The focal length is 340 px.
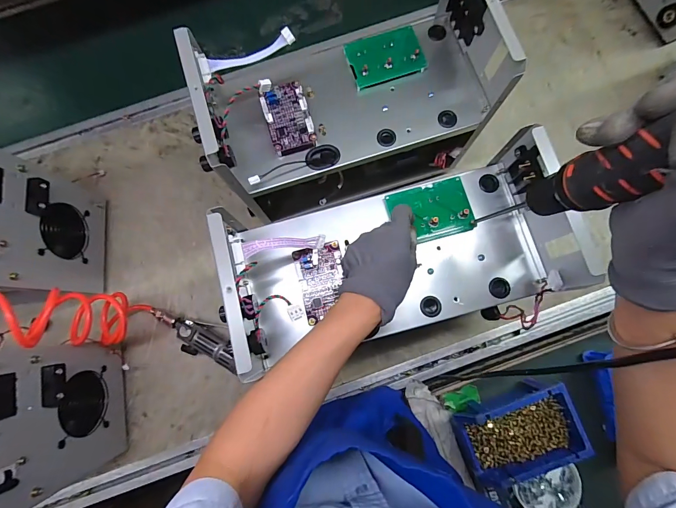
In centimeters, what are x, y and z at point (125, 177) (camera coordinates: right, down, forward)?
(-40.7, -14.7, 64.9)

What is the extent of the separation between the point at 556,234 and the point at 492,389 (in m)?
0.28

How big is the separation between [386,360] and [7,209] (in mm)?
585

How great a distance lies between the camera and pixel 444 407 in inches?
21.05

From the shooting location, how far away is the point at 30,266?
0.47m

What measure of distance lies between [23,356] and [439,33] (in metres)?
0.70

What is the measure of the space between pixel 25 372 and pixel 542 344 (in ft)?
2.44

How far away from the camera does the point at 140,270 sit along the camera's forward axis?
0.62 m

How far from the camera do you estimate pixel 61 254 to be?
52.3cm

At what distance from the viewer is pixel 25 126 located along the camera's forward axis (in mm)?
670

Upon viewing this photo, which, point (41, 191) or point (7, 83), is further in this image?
point (7, 83)

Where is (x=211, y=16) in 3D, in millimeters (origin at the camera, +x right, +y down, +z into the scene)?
(-276, -520, 743)

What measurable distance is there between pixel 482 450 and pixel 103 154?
845mm

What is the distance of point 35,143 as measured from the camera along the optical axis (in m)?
0.68

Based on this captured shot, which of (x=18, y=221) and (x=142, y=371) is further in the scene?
(x=142, y=371)

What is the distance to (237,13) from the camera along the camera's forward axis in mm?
732

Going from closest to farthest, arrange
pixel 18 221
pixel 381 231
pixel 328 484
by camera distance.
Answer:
pixel 328 484 → pixel 381 231 → pixel 18 221

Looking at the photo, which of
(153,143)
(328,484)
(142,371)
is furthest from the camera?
(153,143)

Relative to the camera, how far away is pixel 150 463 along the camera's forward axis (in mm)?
573

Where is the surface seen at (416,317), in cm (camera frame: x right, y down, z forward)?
(10.2, 8.2, 43.9)

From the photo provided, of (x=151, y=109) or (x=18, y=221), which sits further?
(x=151, y=109)

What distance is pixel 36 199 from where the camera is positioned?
475mm

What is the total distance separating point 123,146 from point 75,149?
0.330ft
